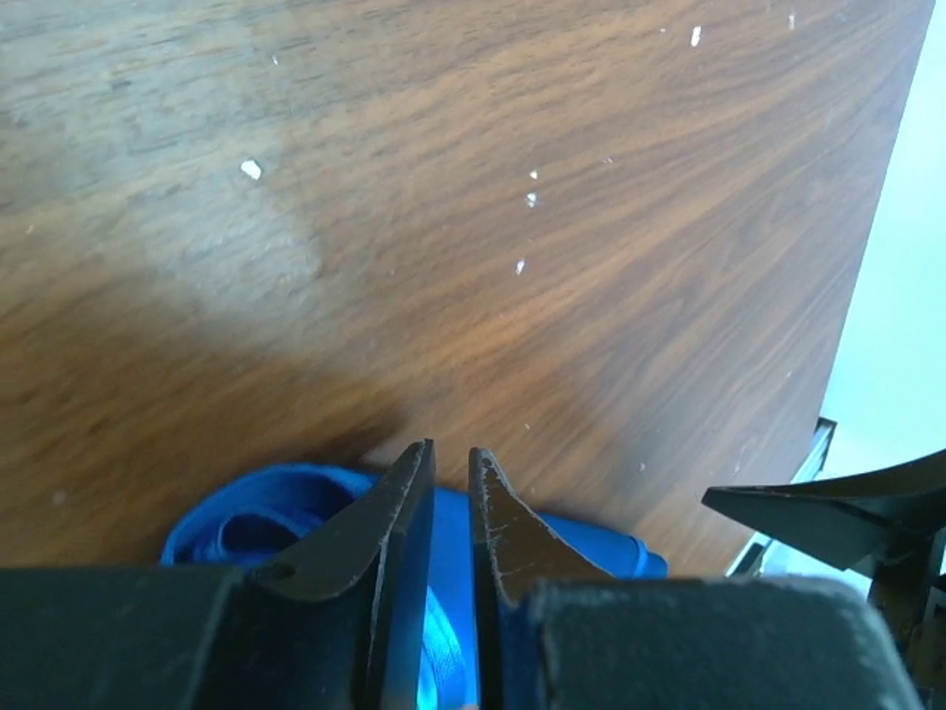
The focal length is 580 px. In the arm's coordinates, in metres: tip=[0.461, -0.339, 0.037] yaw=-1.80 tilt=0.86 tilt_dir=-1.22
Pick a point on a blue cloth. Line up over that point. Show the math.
Blue cloth: pixel (277, 503)
Where the gripper would land: (405, 427)
Error right in the picture ≈ -0.042 m
Error up in the picture ≈ -0.001 m
Picture right, in the arm's axes = (cos(yaw), sin(yaw)) = (cos(-1.80), sin(-1.80)) = (-0.227, -0.974)
Picture up, in the arm's axes = (-sin(yaw), cos(yaw)) = (0.974, -0.227)
Move = error right · picture right + error up · picture up = -0.042 · (-0.227, -0.974) + (-0.001) · (0.974, -0.227) = (0.009, 0.041) m
New position = tip + move = (0.461, -0.339) + (0.009, 0.041) = (0.470, -0.298) m
Distance to move = √(0.009² + 0.041²) = 0.042 m
Already lined up (within 0.02 m)? 0.042 ≥ 0.02, so no
